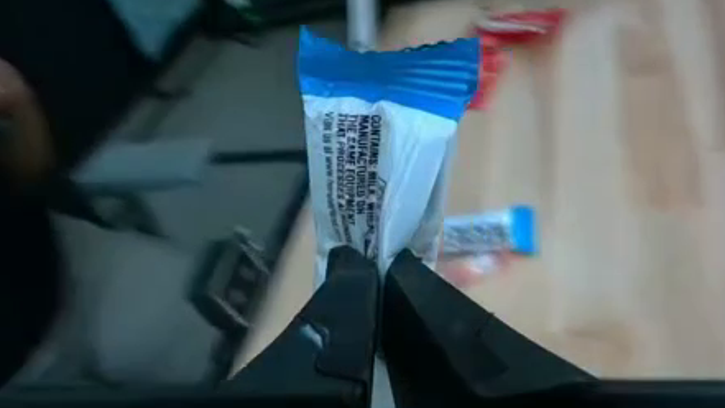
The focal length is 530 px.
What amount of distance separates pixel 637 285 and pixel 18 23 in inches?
94.82

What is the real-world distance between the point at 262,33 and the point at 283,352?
70.7 cm

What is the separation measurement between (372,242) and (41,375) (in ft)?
2.227

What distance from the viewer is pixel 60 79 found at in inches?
86.43

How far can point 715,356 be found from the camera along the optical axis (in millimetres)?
270

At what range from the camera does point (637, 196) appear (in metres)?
0.347

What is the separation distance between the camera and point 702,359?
27.1 cm

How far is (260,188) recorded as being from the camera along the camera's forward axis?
18.76 inches

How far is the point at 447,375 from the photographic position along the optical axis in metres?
0.066

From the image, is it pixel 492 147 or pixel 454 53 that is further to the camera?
pixel 492 147

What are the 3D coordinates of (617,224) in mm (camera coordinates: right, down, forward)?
(156, 12, 337)

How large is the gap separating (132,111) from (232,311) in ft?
8.101

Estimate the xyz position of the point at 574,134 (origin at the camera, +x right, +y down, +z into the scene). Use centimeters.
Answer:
(15.6, -5.2, 40.2)

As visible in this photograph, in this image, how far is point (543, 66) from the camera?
468mm

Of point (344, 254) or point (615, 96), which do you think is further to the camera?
point (615, 96)

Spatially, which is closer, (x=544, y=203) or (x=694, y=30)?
(x=544, y=203)

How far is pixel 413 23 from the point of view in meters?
0.595
